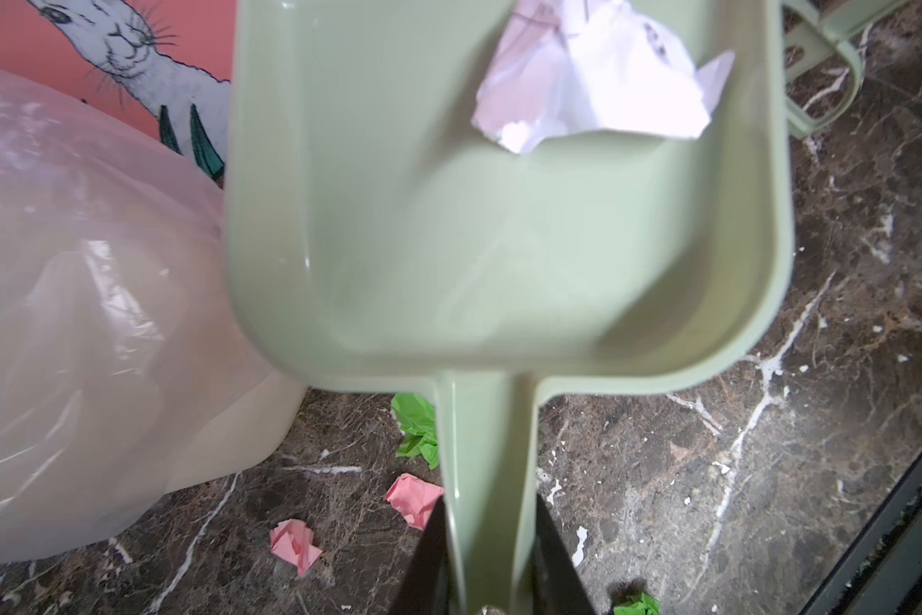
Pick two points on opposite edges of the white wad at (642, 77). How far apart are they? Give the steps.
Actual span ≈ 5.7 cm
Edges: (484, 77), (728, 77)
Span in the image = 728 - 484 = 244 px
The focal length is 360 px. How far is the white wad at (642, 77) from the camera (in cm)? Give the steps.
Depth = focal length × actual span / span in the image = 360 × 5.7 / 244 = 8.4 cm
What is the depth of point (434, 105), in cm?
9.4
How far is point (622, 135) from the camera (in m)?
0.09
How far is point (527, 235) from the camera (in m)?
0.09
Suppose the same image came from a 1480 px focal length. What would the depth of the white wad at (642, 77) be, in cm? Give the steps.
Depth = focal length × actual span / span in the image = 1480 × 5.7 / 244 = 34.6 cm
